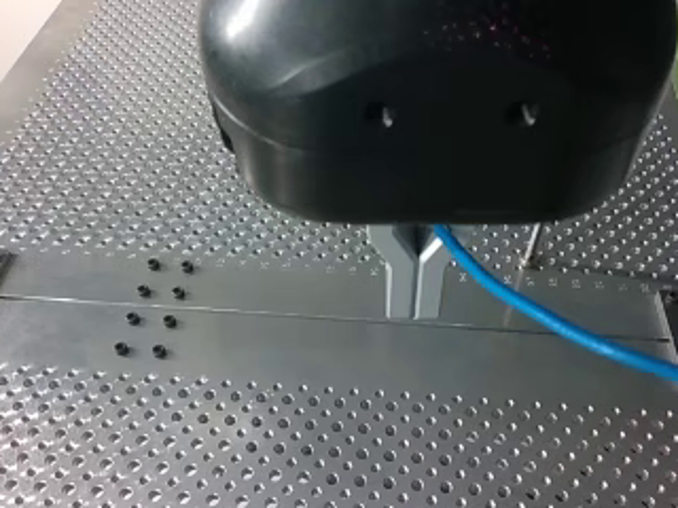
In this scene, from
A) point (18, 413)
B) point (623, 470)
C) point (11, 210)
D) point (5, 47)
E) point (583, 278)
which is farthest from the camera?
point (5, 47)

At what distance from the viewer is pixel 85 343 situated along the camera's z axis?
0.529m

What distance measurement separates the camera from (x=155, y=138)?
27.82 inches

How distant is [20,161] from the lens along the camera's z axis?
68.0 cm

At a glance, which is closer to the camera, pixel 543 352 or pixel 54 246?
pixel 543 352

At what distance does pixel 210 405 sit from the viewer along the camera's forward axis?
49.0 centimetres

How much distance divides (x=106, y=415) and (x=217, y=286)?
140mm

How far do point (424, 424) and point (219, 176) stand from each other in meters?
0.335

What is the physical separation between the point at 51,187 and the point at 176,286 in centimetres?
19.2

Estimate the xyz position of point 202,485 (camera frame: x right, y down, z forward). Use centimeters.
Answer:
(-9.6, 16.3, 45.2)

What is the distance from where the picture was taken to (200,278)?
1.884 ft

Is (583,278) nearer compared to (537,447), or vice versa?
(537,447)

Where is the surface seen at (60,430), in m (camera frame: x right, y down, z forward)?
(-0.204, 0.130, 0.479)

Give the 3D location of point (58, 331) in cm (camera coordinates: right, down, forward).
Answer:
(-22.9, 6.4, 53.7)

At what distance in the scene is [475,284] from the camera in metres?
0.567

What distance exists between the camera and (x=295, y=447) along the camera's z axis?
46.6 centimetres

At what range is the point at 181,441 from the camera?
47.1cm

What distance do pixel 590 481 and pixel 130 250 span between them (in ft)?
1.411

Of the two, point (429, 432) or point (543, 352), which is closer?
point (429, 432)

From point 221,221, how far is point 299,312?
135 mm

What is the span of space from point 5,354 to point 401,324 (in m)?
0.318

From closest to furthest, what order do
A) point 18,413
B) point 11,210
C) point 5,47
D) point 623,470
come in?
1. point 623,470
2. point 18,413
3. point 11,210
4. point 5,47

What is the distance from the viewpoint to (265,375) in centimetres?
50.6
